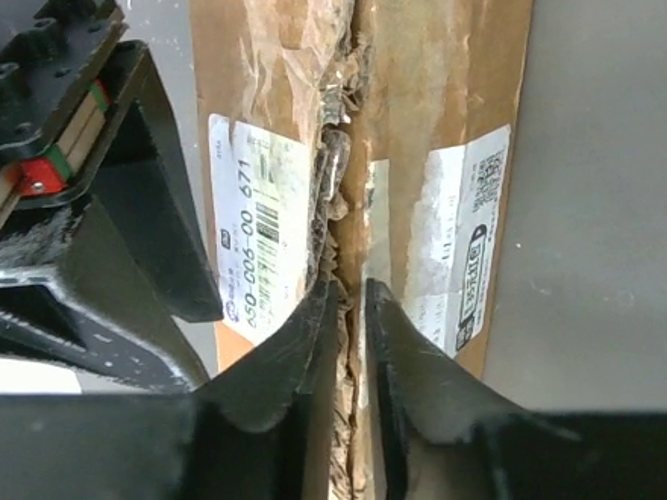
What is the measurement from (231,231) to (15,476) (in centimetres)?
15.0

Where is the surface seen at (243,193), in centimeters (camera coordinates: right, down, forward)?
(-2.6, -1.6, 16.9)

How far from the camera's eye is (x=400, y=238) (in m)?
0.147

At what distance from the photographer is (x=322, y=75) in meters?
0.130

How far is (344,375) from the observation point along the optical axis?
0.155 metres

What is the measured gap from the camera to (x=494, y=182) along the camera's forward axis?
0.166 meters

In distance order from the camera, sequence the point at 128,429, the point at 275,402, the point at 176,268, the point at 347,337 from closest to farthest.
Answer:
the point at 128,429 < the point at 275,402 < the point at 347,337 < the point at 176,268

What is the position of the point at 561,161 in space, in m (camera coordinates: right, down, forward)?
(0.071, -0.028, 0.182)

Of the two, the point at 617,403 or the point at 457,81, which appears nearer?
the point at 457,81

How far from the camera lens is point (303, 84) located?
13.5 cm

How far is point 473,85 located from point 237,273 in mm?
92

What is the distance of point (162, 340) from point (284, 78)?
70 millimetres

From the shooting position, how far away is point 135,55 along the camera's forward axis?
0.480ft

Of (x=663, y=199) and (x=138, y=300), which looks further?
(x=663, y=199)

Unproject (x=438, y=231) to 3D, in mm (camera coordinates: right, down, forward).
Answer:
(27, -5, 153)

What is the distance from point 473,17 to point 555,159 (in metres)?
0.069

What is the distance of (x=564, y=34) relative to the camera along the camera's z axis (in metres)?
0.168

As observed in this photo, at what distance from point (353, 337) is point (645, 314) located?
0.092 m

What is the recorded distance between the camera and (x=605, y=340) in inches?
7.49

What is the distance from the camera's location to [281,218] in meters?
0.159

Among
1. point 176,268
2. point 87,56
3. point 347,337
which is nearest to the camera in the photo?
point 87,56

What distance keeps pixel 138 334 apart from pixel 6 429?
0.106m
